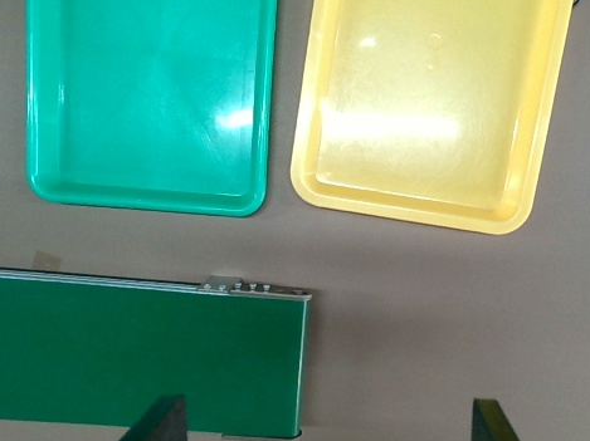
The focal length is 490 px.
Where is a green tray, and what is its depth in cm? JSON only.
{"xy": [151, 24], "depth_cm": 52.0}
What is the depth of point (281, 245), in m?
0.555
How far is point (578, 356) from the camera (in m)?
0.583
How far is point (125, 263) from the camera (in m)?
0.552
